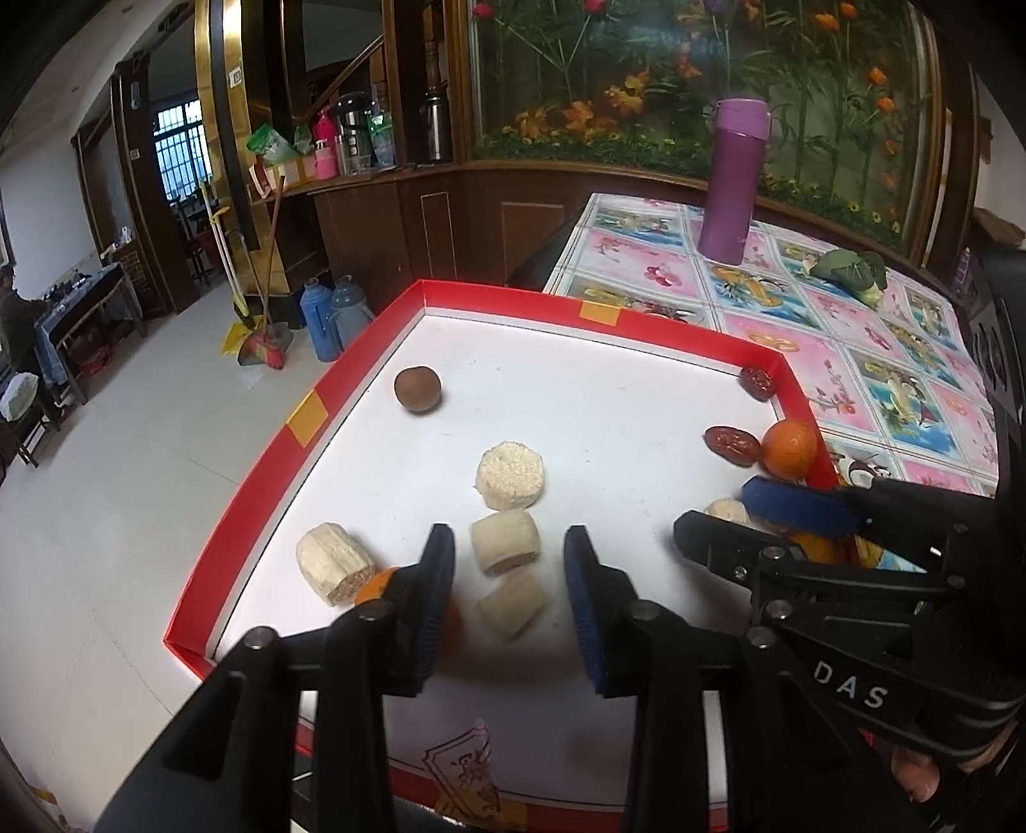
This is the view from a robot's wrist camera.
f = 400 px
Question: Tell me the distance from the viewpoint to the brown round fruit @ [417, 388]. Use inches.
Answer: 7.5 in

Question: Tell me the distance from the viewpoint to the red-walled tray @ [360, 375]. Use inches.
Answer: 8.3 in

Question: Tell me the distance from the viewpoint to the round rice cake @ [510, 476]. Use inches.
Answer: 6.2 in

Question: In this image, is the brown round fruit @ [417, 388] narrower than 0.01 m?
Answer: No

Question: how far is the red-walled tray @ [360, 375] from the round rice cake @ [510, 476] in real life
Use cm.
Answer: 11.2 cm

